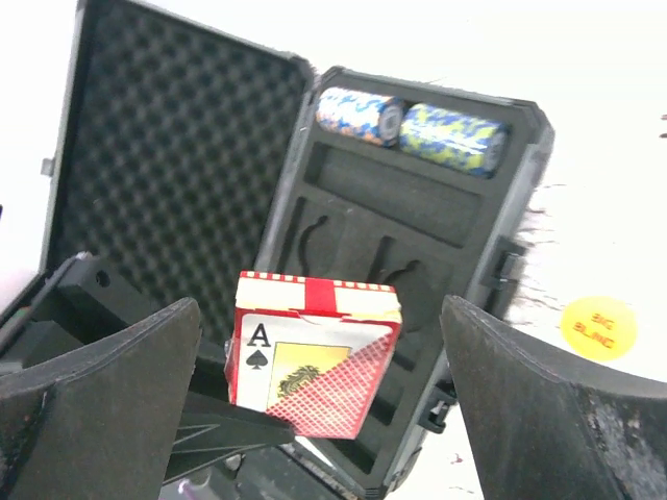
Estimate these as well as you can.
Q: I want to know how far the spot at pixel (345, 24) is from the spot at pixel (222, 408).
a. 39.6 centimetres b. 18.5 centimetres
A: a. 39.6 centimetres
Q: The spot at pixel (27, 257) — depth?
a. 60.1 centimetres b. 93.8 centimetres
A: a. 60.1 centimetres
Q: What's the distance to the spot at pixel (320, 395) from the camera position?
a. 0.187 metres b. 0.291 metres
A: a. 0.187 metres
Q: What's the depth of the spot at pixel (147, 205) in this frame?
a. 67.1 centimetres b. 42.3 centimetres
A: b. 42.3 centimetres
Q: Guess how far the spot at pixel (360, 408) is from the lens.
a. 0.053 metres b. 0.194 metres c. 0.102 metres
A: b. 0.194 metres
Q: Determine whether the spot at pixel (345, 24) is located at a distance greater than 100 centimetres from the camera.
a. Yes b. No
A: b. No
